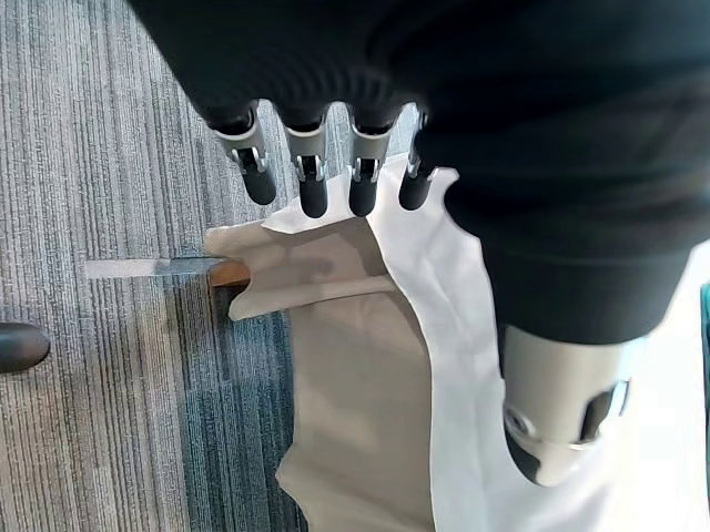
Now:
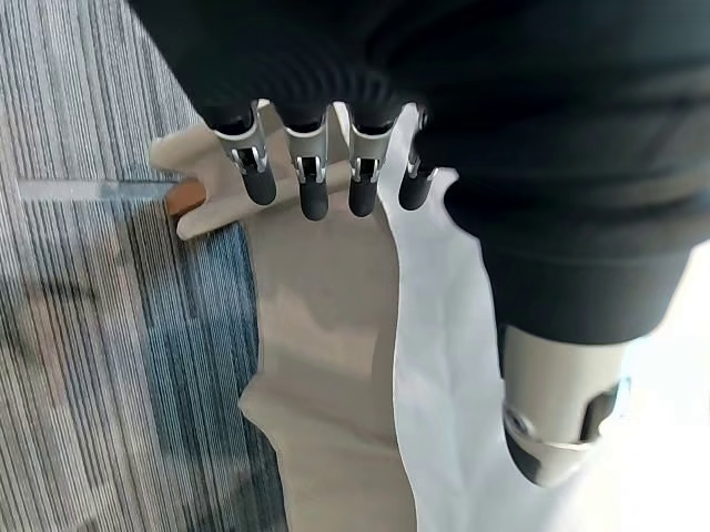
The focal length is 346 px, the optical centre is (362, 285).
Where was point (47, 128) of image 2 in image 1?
[114, 216]
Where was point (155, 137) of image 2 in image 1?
[206, 223]
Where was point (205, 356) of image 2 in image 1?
[235, 417]
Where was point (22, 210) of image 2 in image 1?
[88, 286]
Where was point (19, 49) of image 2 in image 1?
[96, 152]
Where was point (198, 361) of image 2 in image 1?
[227, 423]
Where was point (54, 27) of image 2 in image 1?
[125, 133]
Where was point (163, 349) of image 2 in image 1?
[197, 411]
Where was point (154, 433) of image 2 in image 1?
[184, 495]
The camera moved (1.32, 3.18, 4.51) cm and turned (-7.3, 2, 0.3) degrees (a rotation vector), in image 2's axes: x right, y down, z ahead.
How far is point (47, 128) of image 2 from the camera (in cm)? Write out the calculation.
In image 1: (114, 216)
Lens distortion: small
Corrected for the turn = (114, 216) rotated by (7.3, -2, -0.3) degrees = (86, 168)
Shift in y = 168 - 128 = 40 px
Pixels from centre = 168 - 285 = -117 px
Depth = (focal length × move down - pixels from centre × move ahead) / shift = (346 × 3.18 - (-117) × 4.51) / 40 = (1100.28 - (-527.67)) / 40 = 1627.95 / 40 = 40.7 cm
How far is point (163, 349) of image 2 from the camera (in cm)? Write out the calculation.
In image 1: (197, 411)
Lens distortion: small
Corrected for the turn = (197, 411) rotated by (7.3, -2, -0.3) degrees = (189, 366)
Shift in x = 189 - 163 = 26 px
Pixels from centre = 189 - 362 = -173 px
Depth = (focal length × move right - pixels from centre × move ahead) / shift = (346 × 1.32 - (-173) × 4.51) / 26 = (456.72 - (-780.23)) / 26 = 1236.95 / 26 = 47.6 cm
